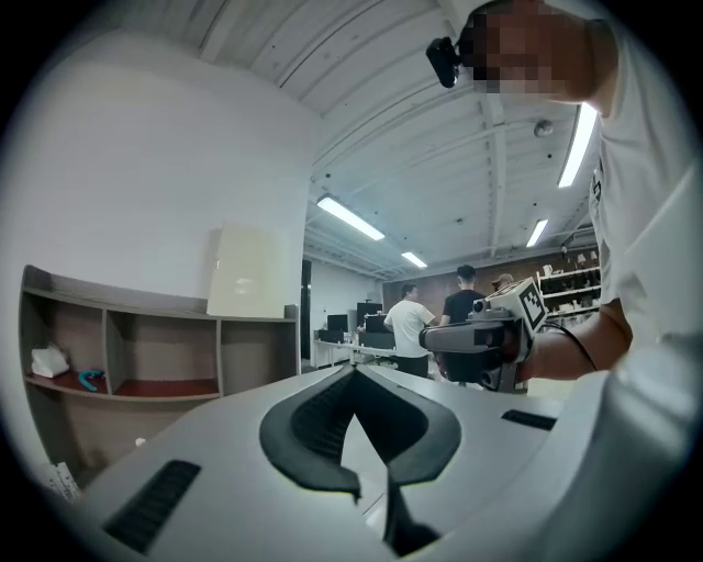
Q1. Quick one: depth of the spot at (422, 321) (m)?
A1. 1.78 m.

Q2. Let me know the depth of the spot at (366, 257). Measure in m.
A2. 4.03 m.

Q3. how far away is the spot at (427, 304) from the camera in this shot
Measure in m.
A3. 4.90 m.

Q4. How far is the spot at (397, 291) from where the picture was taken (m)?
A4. 5.02 m.

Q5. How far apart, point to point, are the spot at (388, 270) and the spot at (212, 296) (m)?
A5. 4.72 m.

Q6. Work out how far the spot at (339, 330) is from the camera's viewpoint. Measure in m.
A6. 3.15 m.

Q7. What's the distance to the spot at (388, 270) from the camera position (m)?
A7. 4.88 m.

